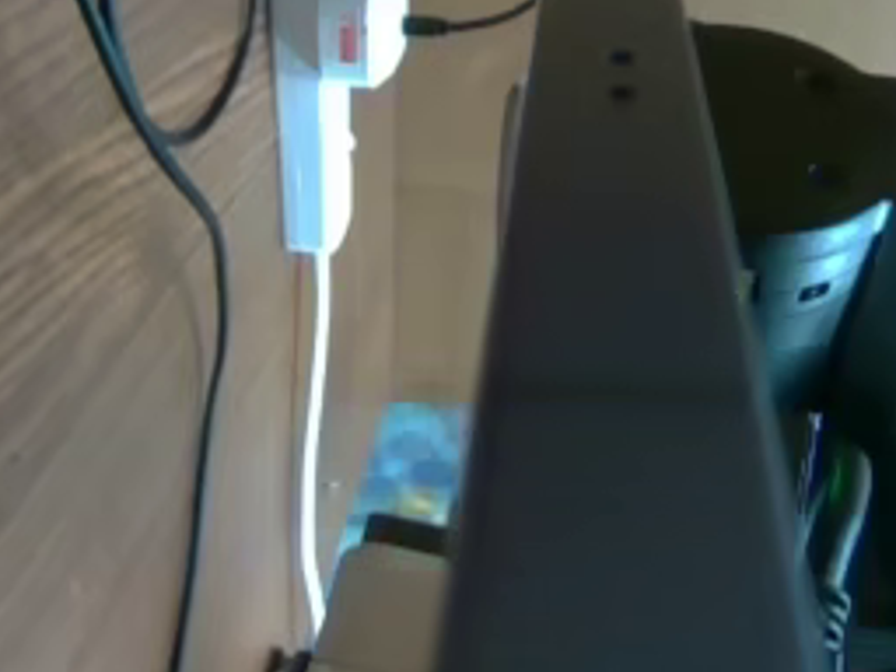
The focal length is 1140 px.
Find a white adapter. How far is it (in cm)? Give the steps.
Pixel: (330, 5)
Opposite edges: (276, 50), (405, 42)
Apparent span = √((405 − 276)² + (50 − 42)²) = 129 px
Physical span ≈ 6.2 cm
Depth = focal length × physical span ÷ apparent span = 1140 × 6.2 ÷ 129 = 54.8 cm
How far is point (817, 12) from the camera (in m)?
0.881
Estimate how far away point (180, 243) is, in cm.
43.7
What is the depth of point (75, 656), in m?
0.372
